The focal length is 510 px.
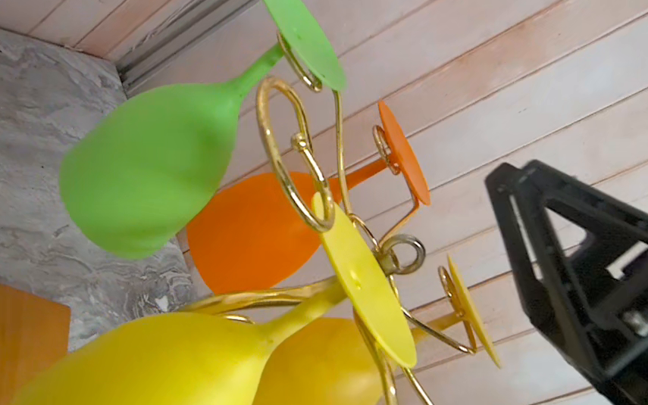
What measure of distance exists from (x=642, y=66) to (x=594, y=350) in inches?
18.03

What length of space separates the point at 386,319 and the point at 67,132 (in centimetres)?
48.3

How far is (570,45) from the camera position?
1.907ft

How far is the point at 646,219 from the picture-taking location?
0.22 meters

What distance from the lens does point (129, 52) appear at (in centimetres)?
71.3

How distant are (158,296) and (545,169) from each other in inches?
18.56

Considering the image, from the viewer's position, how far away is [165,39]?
70.1cm

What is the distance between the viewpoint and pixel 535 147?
599 millimetres

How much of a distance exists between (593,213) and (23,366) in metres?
0.41

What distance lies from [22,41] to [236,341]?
493 mm

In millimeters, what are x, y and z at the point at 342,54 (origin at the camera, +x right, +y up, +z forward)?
(21, 179, 656)

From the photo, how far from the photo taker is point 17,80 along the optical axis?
519 mm

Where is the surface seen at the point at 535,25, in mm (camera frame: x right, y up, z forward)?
(239, 190, 591)

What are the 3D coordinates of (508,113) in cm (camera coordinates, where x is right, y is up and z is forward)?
(21.3, 9.8, 60.5)

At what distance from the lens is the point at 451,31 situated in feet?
2.03

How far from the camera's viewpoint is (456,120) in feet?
2.04

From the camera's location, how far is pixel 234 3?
0.68 meters
